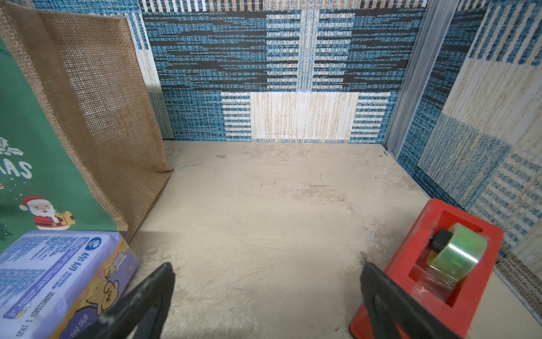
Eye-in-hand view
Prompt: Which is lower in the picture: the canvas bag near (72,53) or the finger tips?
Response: The finger tips

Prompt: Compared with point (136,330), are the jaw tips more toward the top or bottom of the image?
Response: Top

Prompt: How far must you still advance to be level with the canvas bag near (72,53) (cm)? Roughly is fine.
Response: 19 centimeters

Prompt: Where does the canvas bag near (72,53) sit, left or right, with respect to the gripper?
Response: Left

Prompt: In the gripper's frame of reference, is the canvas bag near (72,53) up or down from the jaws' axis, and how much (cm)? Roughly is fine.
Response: Up 10 centimeters

